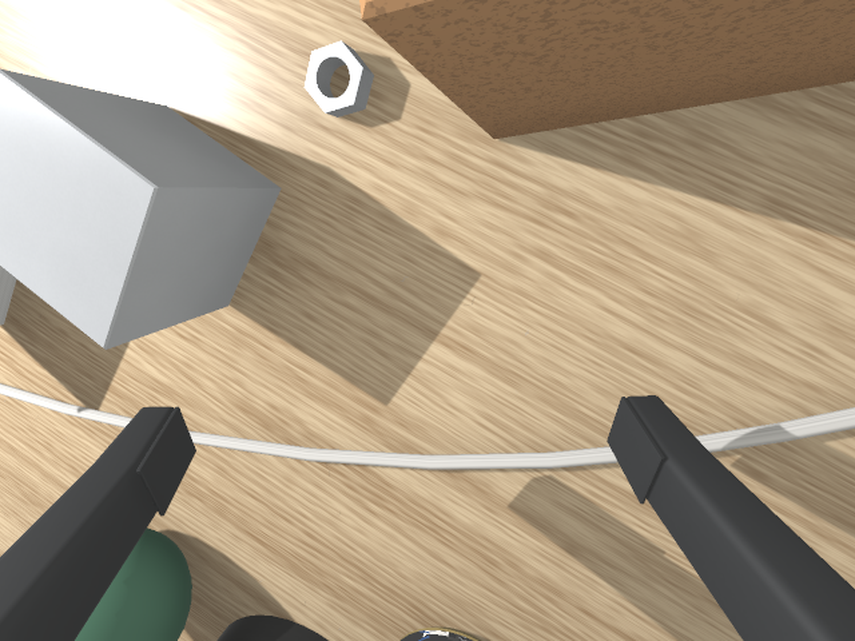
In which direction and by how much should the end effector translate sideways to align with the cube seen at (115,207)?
left 67 mm

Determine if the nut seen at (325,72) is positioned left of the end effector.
yes

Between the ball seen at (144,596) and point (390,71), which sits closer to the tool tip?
point (390,71)

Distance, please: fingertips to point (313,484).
89 mm

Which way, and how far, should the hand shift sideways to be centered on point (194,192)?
left 52 mm

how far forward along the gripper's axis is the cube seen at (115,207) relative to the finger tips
27 mm

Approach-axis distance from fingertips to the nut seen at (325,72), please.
69 mm

